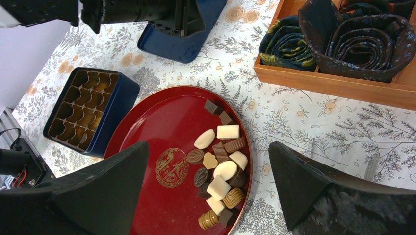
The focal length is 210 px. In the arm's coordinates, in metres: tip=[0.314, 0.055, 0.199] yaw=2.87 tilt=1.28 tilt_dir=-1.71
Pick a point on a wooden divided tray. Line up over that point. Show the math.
Wooden divided tray: at (333, 83)
Spot straight below the gripper: (263, 176)
Offset right in the image ≈ 0.111 m
Offset up in the image ≈ 0.111 m
Image right, in the arm's axes = (cos(yaw), sin(yaw)) = (cos(2.87), sin(2.87)) = (-0.963, 0.268)
Image up, in the arm's axes = (-sin(yaw), cos(yaw)) = (-0.268, -0.963)
Move = offset right × image right + offset up × image up = 0.111 × (-0.963, 0.268) + 0.111 × (-0.268, -0.963) = (-0.137, -0.077) m
Target = tip + move = (0.314, 0.055) + (-0.137, -0.077) = (0.177, -0.022) m
Distance to move = √((-0.137)² + (-0.077)²) = 0.157 m
Lined up to begin with (within 0.02 m)? 0.157 ≥ 0.02, so no
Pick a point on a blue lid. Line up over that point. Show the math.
Blue lid: at (184, 44)
Spot straight below the gripper: (263, 176)
Offset right in the image ≈ -0.147 m
Offset up in the image ≈ 0.291 m
Image right, in the arm's axes = (cos(yaw), sin(yaw)) = (cos(2.87), sin(2.87)) = (-0.963, 0.268)
Image up, in the arm's axes = (-sin(yaw), cos(yaw)) = (-0.268, -0.963)
Move = offset right × image right + offset up × image up = -0.147 × (-0.963, 0.268) + 0.291 × (-0.268, -0.963) = (0.064, -0.320) m
Target = tip + move = (0.314, 0.055) + (0.064, -0.320) = (0.378, -0.265) m
Distance to move = √(0.064² + (-0.320)²) = 0.326 m
Lined up to begin with (within 0.02 m)? 0.326 ≥ 0.02, so no
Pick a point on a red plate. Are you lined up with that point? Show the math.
Red plate: at (147, 122)
Spot straight below the gripper: (263, 176)
Offset right in the image ≈ -0.226 m
Offset up in the image ≈ 0.118 m
Image right, in the arm's axes = (cos(yaw), sin(yaw)) = (cos(2.87), sin(2.87)) = (-0.963, 0.268)
Image up, in the arm's axes = (-sin(yaw), cos(yaw)) = (-0.268, -0.963)
Move = offset right × image right + offset up × image up = -0.226 × (-0.963, 0.268) + 0.118 × (-0.268, -0.963) = (0.186, -0.174) m
Target = tip + move = (0.314, 0.055) + (0.186, -0.174) = (0.500, -0.119) m
Distance to move = √(0.186² + (-0.174)²) = 0.255 m
Lined up (within 0.02 m)? 0.255 ≥ 0.02, so no
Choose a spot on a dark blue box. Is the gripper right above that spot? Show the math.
Dark blue box: at (88, 112)
Spot straight below the gripper: (263, 176)
Offset right in the image ≈ -0.373 m
Offset up in the image ≈ 0.153 m
Image right, in the arm's axes = (cos(yaw), sin(yaw)) = (cos(2.87), sin(2.87)) = (-0.963, 0.268)
Image up, in the arm's axes = (-sin(yaw), cos(yaw)) = (-0.268, -0.963)
Move = offset right × image right + offset up × image up = -0.373 × (-0.963, 0.268) + 0.153 × (-0.268, -0.963) = (0.318, -0.247) m
Target = tip + move = (0.314, 0.055) + (0.318, -0.247) = (0.632, -0.192) m
Distance to move = √(0.318² + (-0.247)²) = 0.403 m
Lined up (within 0.02 m)? 0.403 ≥ 0.02, so no
